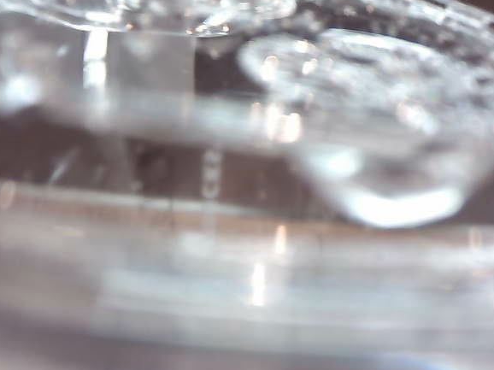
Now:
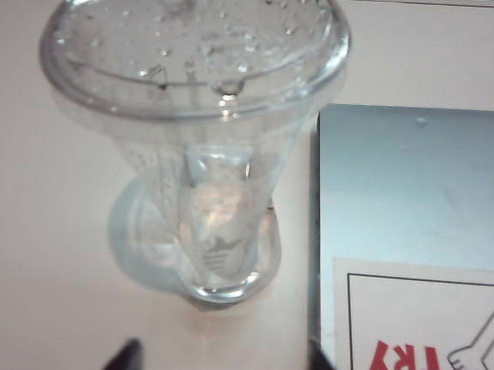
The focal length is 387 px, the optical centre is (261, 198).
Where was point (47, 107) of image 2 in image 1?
out of view
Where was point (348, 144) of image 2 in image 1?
out of view
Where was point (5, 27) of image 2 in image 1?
out of view
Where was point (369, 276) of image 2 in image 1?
out of view
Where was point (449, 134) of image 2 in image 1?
out of view
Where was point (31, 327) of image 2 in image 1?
out of view
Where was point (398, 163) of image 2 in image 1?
out of view
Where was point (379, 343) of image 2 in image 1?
out of view
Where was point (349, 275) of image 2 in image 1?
out of view
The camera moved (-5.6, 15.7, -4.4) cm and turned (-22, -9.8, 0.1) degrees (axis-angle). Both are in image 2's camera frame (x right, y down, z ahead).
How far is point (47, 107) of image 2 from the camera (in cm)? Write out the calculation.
Same point in image 1: out of view, so can't triangulate
Depth ≈ 32.0 cm
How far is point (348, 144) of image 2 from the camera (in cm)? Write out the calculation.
Same point in image 1: out of view, so can't triangulate
Depth ≈ 26.2 cm
